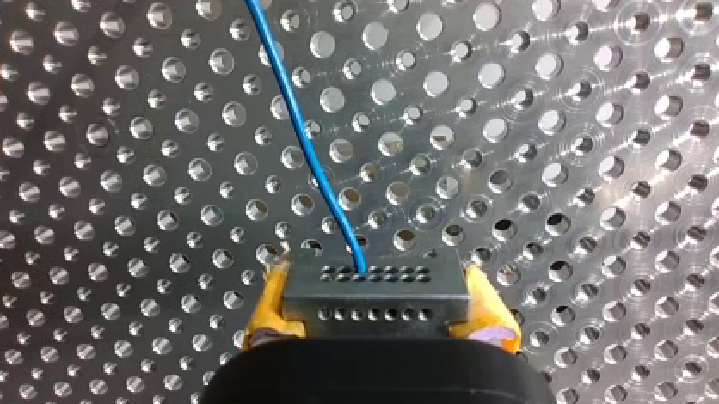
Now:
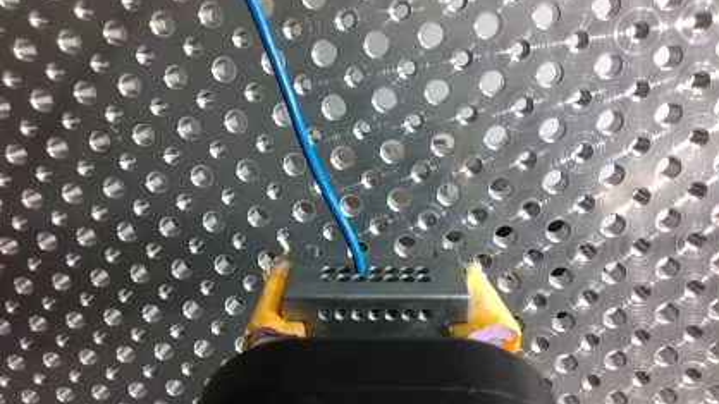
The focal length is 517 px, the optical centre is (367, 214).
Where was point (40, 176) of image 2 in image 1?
[37, 169]
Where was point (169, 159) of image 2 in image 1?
[167, 152]
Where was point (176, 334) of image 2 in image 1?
[174, 328]
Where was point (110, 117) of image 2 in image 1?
[108, 110]
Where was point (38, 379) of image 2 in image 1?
[36, 373]
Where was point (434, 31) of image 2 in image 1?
[433, 23]
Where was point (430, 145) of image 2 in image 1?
[430, 138]
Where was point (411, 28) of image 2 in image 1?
[410, 19]
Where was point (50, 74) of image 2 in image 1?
[47, 67]
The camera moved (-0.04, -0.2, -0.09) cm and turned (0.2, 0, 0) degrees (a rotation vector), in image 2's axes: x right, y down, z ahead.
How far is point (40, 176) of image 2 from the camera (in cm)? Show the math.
In image 1: (37, 169)
Lens distortion: small
With the camera's turn undone = (37, 169) rotated by (-0.2, 0, 0) degrees = (37, 171)
Parallax in y = 171 - 176 = -5 px, too small to triangulate
Depth by eye: about 22.6 cm
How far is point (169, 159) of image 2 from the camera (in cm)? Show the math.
In image 1: (167, 152)
Lens distortion: small
With the camera's turn undone = (167, 152) rotated by (-0.2, 0, 0) degrees = (167, 154)
Parallax in y = 154 - 159 = -5 px, too small to triangulate
Depth by eye: about 21.5 cm
